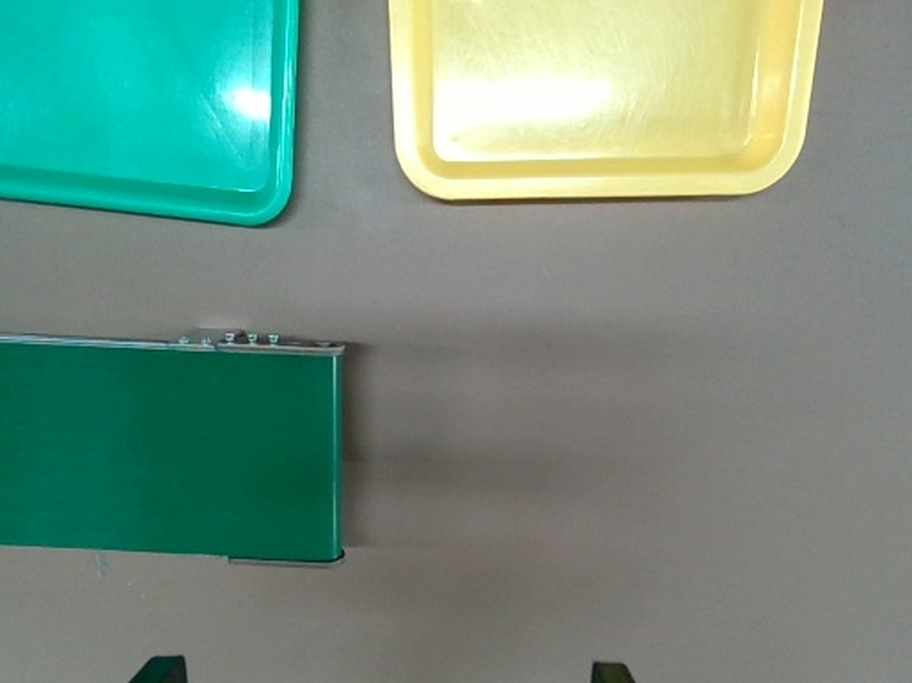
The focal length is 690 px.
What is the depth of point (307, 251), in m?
0.491
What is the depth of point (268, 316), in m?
0.506
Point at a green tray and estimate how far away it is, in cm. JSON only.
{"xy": [114, 105], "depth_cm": 46.3}
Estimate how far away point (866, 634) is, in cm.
57.6
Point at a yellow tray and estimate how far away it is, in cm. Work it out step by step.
Location: (526, 98)
Endpoints: (394, 100), (808, 100)
Apparent span = 808 - 394 = 414 px
Physical span ~ 26.3 cm
Depth = focal length * physical span / apparent span = 690 * 26.3 / 414 = 43.8 cm
